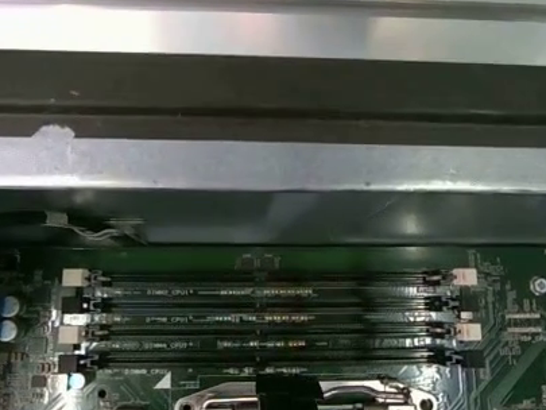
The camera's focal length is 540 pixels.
(1) Please compare the point at (488, 159) and the point at (335, 239) and say which is nearer to the camera.
Solution: the point at (488, 159)
(2) How much distance separates the camera from the point at (398, 347)?
Solution: approx. 21.8 centimeters
(3) How far is the point at (541, 266) from me, looking through this camera?
Solution: approx. 23.2 centimeters
(4) How far from the point at (353, 7) is the point at (291, 310)?
Solution: approx. 15.3 centimeters
(5) What distance is the point at (278, 122) from the camera at?
Solution: approx. 7.3 centimeters
(6) Check whether the distance from the camera to the point at (291, 310) exceeds 50 centimeters. Yes or no?
Solution: no
(7) Please tell me the depth of the point at (353, 7) as seen from the camera.
Solution: approx. 26.6 centimeters
